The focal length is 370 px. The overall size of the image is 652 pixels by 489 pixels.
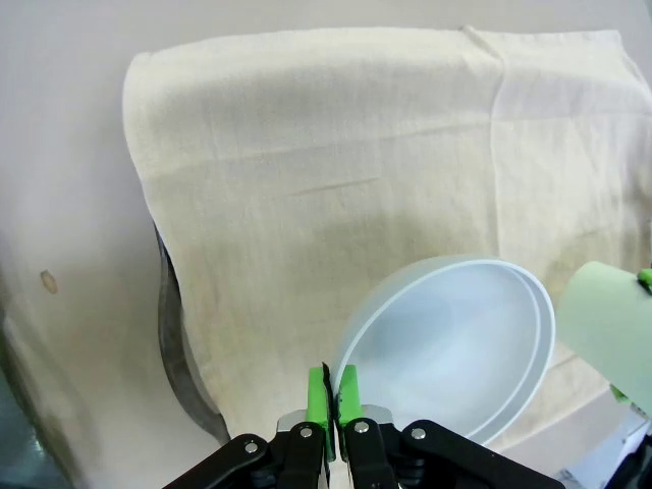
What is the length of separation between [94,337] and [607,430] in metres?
0.668

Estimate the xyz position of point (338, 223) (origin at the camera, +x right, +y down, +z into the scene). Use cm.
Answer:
(1.0, -1.6, 20.3)

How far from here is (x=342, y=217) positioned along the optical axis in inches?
7.97

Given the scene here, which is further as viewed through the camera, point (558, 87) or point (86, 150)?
point (558, 87)

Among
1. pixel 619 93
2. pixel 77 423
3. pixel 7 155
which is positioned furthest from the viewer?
pixel 619 93

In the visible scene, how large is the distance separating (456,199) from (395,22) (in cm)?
11.6

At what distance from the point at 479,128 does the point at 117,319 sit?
0.816 ft

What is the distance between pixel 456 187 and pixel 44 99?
0.249 m

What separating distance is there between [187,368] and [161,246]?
0.243 feet

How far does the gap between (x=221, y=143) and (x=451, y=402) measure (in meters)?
0.175

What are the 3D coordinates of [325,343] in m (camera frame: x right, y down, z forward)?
(0.003, 0.054, 0.213)

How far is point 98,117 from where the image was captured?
160 millimetres

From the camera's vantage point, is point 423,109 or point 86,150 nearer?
point 86,150

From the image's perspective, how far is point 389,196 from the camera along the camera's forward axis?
0.681 ft

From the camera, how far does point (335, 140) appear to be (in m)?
0.189

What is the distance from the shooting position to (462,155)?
0.215 metres

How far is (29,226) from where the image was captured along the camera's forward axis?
161 mm

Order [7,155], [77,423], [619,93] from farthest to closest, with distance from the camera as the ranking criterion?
[619,93] → [77,423] → [7,155]

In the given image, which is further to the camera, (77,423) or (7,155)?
(77,423)

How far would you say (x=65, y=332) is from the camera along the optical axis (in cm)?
17.9

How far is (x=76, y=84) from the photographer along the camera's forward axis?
0.152 metres

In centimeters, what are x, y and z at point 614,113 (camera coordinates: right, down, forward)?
(27.9, -13.2, 25.3)

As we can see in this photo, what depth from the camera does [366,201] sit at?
204 mm
